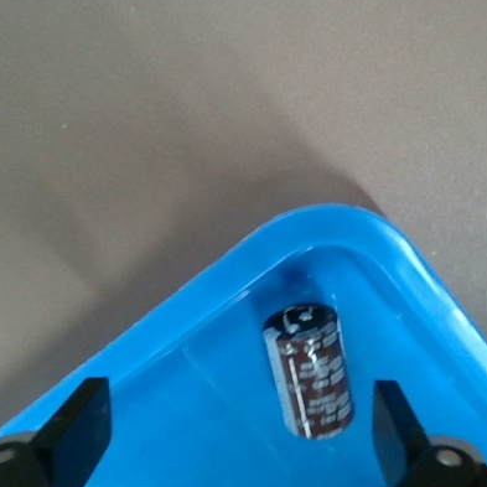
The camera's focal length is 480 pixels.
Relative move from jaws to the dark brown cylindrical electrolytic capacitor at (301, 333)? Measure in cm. 2.1 cm to the right / 2.2 cm up / 1.4 cm forward
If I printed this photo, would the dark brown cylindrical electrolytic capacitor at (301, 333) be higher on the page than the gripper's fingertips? yes
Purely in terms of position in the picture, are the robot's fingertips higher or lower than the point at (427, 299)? lower
